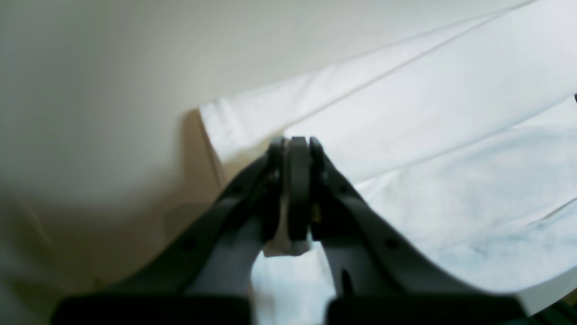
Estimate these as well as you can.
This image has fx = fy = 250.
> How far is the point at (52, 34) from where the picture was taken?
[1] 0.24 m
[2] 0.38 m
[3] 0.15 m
3
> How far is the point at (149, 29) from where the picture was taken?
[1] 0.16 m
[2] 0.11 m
1
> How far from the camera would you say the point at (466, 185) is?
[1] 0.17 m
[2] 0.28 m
1
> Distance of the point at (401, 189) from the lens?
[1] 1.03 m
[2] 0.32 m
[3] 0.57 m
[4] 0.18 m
4
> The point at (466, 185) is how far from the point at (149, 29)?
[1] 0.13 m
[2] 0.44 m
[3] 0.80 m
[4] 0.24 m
4
